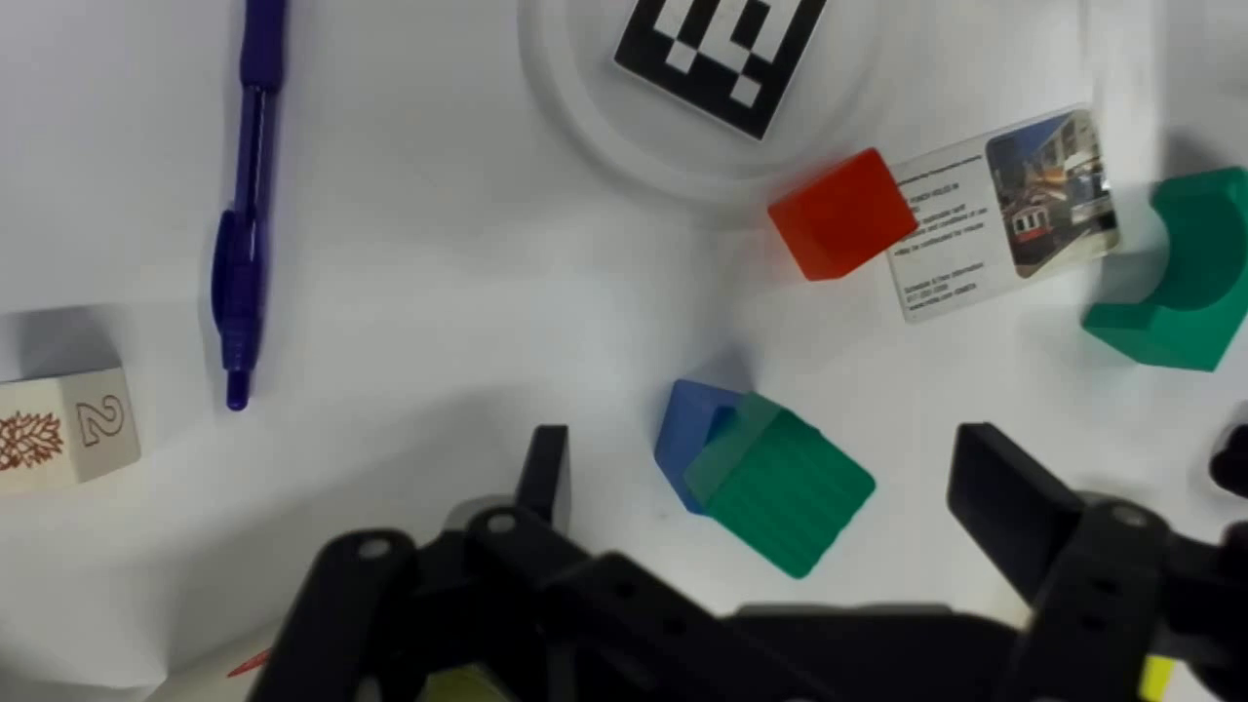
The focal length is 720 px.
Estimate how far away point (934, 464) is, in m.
0.258
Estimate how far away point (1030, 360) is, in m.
0.257
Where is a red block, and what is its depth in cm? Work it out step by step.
Location: (846, 215)
Edge pixels: (790, 251), (896, 186)
Span in pixels = √((896 - 790)² + (251 - 186)²) = 124 px
True span ≈ 3.7 cm
Distance = focal length × true span / span in pixels = 720 × 3.7 / 124 = 21.5 cm
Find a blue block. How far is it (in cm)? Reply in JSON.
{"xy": [699, 403], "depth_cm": 20.5}
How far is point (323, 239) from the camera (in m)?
0.225
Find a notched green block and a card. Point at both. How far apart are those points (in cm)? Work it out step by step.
Notched green block: at (782, 488), depth ≈ 15.6 cm
Card: at (1007, 193), depth ≈ 24.9 cm
Offset in the image plane ≈ 13.0 cm
Depth offset = 24.9 - 15.6 = 9.3 cm
Total distance = √(offset in the image plane² + depth offset²) = √(13.0² + 9.3²) = 16.0 cm
